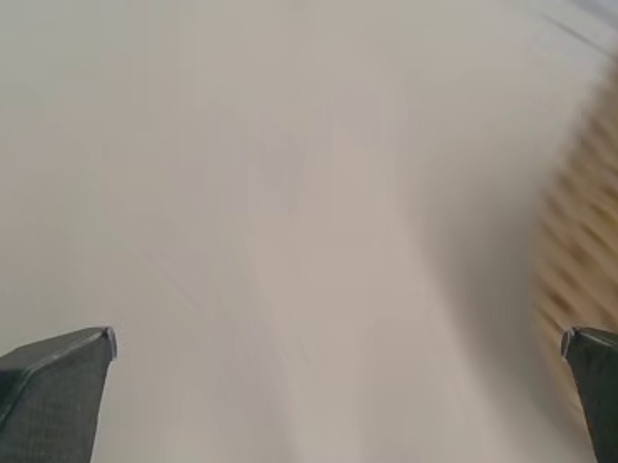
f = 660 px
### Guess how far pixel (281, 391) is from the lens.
That's 212mm.

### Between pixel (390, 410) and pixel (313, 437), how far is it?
About 28mm.

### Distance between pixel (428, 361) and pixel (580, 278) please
Just about 57mm.

